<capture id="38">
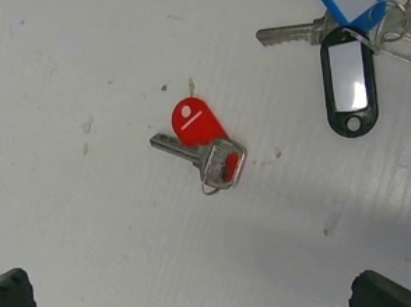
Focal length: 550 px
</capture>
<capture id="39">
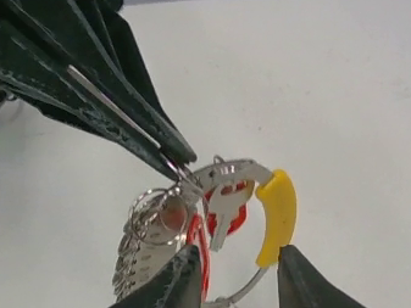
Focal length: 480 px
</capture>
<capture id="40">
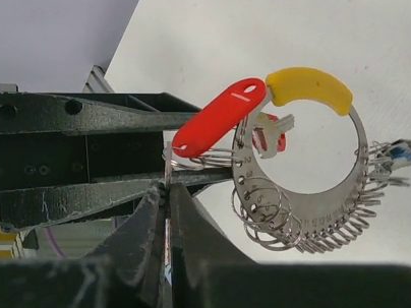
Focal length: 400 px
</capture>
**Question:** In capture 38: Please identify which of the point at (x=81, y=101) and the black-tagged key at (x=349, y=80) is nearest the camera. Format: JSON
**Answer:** {"result": "black-tagged key at (x=349, y=80)"}

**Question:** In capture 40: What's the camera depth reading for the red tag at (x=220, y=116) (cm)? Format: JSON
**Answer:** {"result_cm": 17.3}

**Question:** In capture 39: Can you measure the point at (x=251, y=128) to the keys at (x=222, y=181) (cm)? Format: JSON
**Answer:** {"result_cm": 33.1}

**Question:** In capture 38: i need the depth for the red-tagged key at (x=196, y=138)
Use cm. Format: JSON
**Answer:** {"result_cm": 27.7}

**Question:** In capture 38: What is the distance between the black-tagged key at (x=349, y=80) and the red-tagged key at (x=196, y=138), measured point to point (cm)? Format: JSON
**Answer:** {"result_cm": 8.0}

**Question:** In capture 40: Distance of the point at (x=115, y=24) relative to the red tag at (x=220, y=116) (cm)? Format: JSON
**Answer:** {"result_cm": 71.7}

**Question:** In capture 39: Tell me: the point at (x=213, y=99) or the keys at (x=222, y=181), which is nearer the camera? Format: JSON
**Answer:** {"result": "keys at (x=222, y=181)"}

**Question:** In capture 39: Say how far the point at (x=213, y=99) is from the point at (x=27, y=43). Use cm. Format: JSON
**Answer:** {"result_cm": 40.3}

